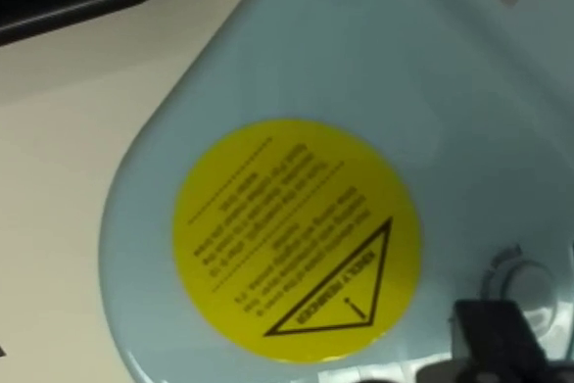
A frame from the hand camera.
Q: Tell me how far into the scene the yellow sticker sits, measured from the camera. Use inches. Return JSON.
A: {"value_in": 7.1}
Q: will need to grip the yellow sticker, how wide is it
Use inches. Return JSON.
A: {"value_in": 2.5}
